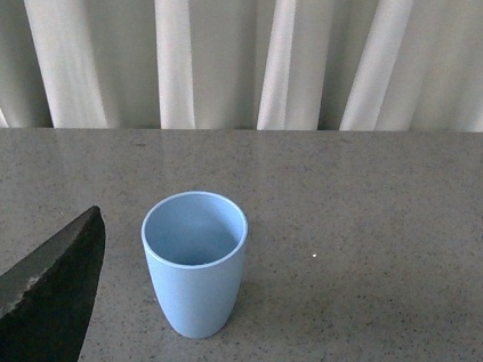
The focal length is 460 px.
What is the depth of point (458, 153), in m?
0.605
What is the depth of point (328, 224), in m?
0.484
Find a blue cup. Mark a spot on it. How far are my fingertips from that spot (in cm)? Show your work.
Where the fingertips would meet: pixel (286, 223), depth ≈ 10.2 cm
Blue cup: pixel (195, 230), depth ≈ 38.3 cm
Forward = object depth - fingertip depth = 38.3 - 10.2 = 28.1 cm
Right of the fingertips ≈ -5.2 cm
Down from the fingertips ≈ 6.5 cm
Straight-line distance = sqrt(forward^2 + right^2 + down^2) = sqrt(28.1^2 + (-5.2)^2 + 6.5^2) = 29.3 cm
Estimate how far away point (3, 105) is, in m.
0.610
